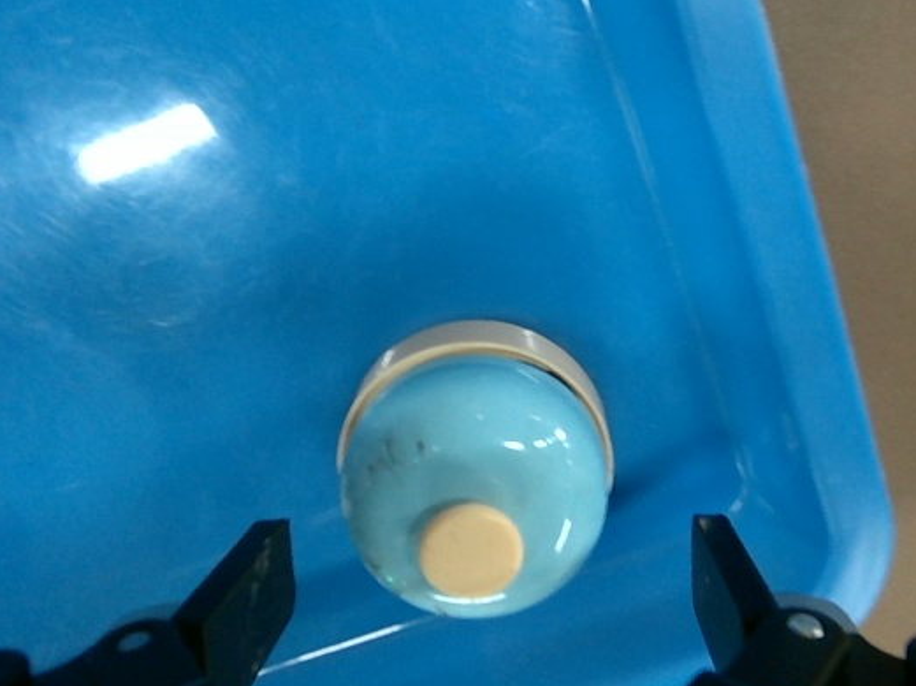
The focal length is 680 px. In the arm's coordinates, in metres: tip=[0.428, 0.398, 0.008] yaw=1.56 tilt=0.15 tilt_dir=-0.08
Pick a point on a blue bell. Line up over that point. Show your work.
Blue bell: pixel (472, 465)
Going straight down, the gripper lands at: (491, 530)
Error right in the picture ≈ -0.001 m
Error up in the picture ≈ 0.031 m
Picture right, in the arm's axes = (cos(yaw), sin(yaw)) = (cos(1.56), sin(1.56)) = (0.011, 1.000)
Picture up, in the arm's axes = (-sin(yaw), cos(yaw)) = (-1.000, 0.011)
Move = error right × picture right + error up × picture up = -0.001 × (0.011, 1.000) + 0.031 × (-1.000, 0.011) = (-0.031, -0.001) m
New position = tip + move = (0.428, 0.398) + (-0.031, -0.001) = (0.397, 0.397) m
Length of the move = √((-0.031)² + (-0.001)²) = 0.031 m
Already lined up (within 0.02 m)? 0.031 ≥ 0.02, so no
